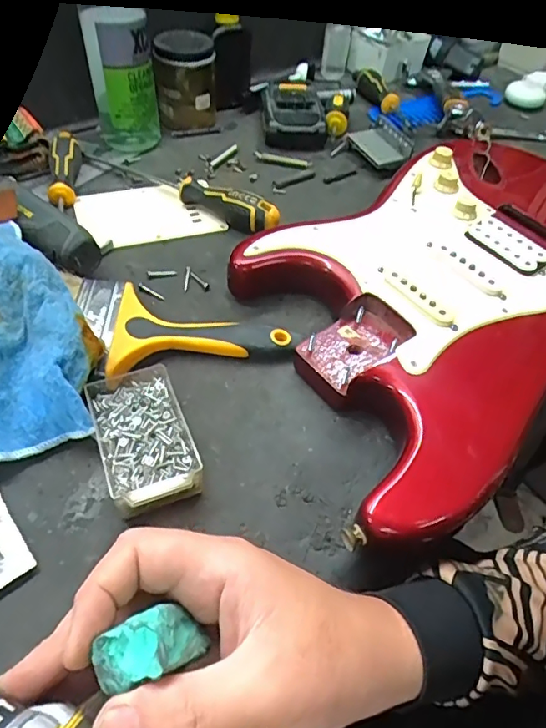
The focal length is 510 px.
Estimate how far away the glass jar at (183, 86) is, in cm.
62.5
